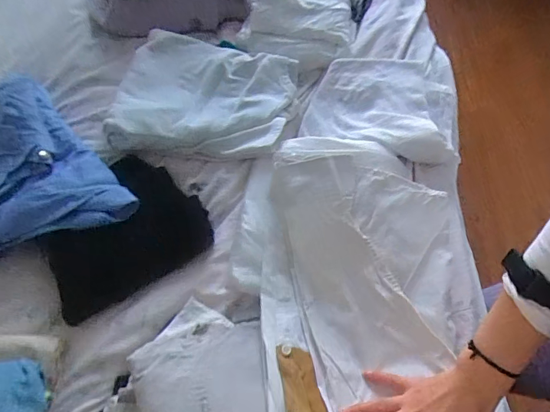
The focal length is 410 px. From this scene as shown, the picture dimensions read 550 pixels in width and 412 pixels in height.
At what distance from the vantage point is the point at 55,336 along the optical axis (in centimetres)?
54.8

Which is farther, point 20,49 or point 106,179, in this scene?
point 20,49

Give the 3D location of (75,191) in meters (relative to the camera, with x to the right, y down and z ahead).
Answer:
(-0.293, -0.021, 0.599)

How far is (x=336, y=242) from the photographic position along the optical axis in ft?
1.881

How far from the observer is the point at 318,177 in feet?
1.934

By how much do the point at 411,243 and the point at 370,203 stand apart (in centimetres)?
8.0

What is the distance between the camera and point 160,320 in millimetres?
562

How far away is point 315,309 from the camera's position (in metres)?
0.546

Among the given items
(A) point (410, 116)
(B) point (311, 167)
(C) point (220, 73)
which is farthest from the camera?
(C) point (220, 73)

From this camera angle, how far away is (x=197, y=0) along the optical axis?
2.696 ft

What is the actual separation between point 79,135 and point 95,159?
6.7 centimetres

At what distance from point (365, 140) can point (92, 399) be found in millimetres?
540

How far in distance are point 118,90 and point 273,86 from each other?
28.0 centimetres

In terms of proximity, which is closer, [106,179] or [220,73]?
[106,179]

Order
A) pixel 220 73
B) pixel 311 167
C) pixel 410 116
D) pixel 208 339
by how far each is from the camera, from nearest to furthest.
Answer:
pixel 208 339
pixel 311 167
pixel 410 116
pixel 220 73

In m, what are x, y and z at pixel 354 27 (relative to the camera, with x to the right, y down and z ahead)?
(0.161, -0.361, 0.825)

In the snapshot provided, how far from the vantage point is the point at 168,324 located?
555 mm

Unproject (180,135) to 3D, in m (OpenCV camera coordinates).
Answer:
(-0.161, -0.121, 0.694)

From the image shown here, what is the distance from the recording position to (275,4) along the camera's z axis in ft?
2.667

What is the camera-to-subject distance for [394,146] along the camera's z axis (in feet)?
2.125

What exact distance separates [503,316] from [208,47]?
0.663 meters

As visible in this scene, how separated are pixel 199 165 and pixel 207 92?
145 mm

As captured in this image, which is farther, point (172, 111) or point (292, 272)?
point (172, 111)
